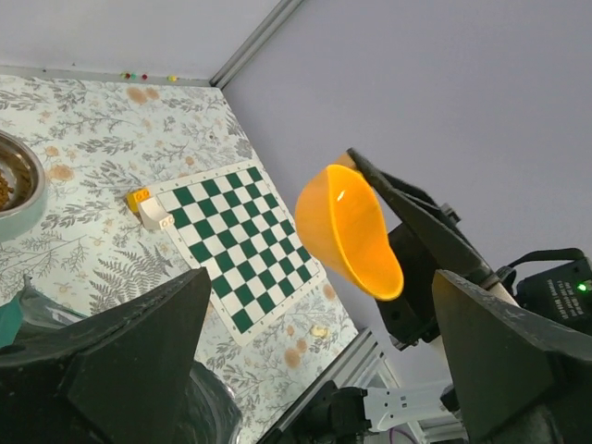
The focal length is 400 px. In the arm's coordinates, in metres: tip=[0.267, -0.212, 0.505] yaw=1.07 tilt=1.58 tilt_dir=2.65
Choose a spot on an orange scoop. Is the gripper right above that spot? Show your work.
Orange scoop: pixel (332, 199)
Going straight down, the gripper lands: below the image
Offset right in the image ≈ 0.017 m
Offset up in the image ≈ 0.057 m
Image right, in the arm's axes = (cos(yaw), sin(yaw)) = (cos(1.07), sin(1.07)) = (0.480, 0.877)
Image up, in the arm's axes = (-sin(yaw), cos(yaw)) = (-0.877, 0.480)
Move = offset right * image right + offset up * image up = 0.017 * (0.480, 0.877) + 0.057 * (-0.877, 0.480) = (-0.042, 0.042) m
Goal = tip + move = (0.267, -0.212) + (-0.042, 0.042) = (0.225, -0.170) m
Length of the move = sqrt((-0.042)^2 + 0.042^2) = 0.059 m
Lined up (within 0.02 m)? 0.059 >= 0.02, so no
